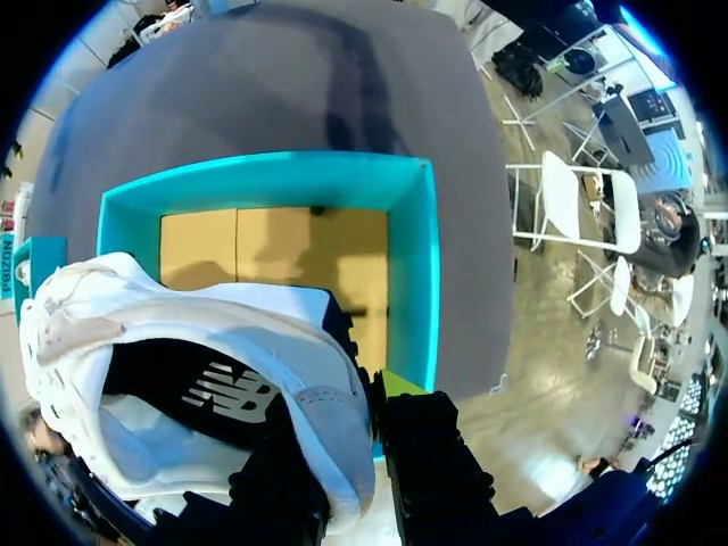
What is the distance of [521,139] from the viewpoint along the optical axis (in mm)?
1251

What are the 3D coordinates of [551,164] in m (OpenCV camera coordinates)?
(0.900, -0.544, 0.780)

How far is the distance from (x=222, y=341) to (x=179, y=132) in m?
0.43

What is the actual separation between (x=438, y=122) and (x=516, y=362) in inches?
63.13

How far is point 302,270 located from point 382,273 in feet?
0.36

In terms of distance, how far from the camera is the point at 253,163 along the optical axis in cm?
17.2

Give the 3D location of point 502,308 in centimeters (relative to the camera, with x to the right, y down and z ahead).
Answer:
(24.9, 5.3, 37.3)

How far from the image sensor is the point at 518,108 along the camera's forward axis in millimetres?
1246

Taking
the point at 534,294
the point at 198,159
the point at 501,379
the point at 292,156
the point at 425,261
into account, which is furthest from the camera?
the point at 534,294

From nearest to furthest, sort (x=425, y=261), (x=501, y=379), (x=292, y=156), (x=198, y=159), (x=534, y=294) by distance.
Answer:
1. (x=292, y=156)
2. (x=425, y=261)
3. (x=198, y=159)
4. (x=501, y=379)
5. (x=534, y=294)

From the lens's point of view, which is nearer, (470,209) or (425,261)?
(425,261)

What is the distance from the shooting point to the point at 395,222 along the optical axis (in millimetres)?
296

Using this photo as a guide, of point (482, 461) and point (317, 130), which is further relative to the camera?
point (482, 461)

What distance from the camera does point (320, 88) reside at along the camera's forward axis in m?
0.30

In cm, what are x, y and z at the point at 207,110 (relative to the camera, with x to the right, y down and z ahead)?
(-26.9, -29.3, 27.7)

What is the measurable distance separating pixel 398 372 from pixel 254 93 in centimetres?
48.8

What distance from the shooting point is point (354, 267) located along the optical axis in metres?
0.33

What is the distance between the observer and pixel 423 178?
19.7 cm

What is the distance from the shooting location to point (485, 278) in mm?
363

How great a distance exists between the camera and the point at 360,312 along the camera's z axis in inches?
12.91

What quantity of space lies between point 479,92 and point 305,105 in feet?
1.17

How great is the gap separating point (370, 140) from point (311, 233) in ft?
0.56

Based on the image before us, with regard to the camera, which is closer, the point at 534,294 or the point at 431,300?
the point at 431,300
